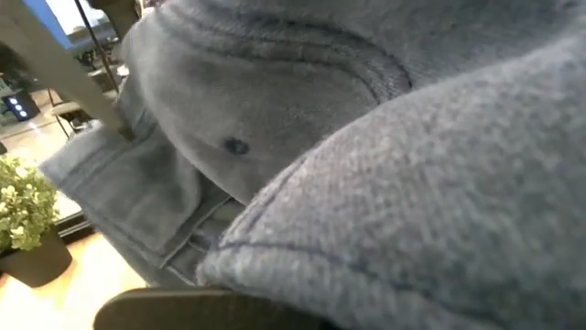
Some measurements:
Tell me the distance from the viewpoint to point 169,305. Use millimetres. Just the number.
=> 35
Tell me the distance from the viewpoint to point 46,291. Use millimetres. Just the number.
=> 451
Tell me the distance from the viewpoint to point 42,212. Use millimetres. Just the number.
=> 411
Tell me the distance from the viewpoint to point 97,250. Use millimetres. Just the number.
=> 506
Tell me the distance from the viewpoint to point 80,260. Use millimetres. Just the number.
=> 495
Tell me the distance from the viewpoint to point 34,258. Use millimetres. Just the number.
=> 429
